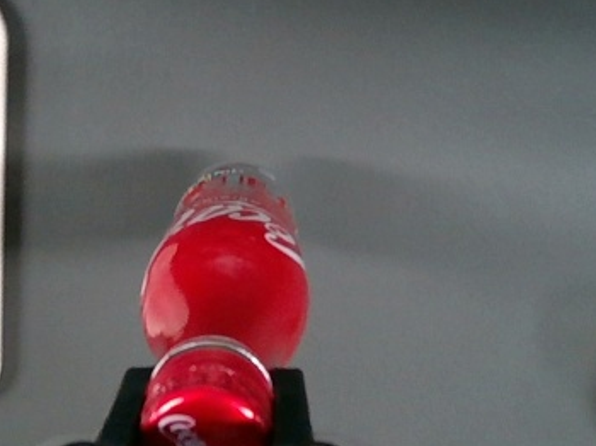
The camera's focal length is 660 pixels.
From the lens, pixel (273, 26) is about 35.3 centimetres away.
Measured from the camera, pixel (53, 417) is 41.8 centimetres away.
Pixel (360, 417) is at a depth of 44.1 centimetres.
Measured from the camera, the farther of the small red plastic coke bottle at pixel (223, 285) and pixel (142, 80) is pixel (142, 80).
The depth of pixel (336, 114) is 37.3 centimetres.
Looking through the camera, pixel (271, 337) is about 17.5 centimetres away.
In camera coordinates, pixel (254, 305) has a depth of 17.5 centimetres.
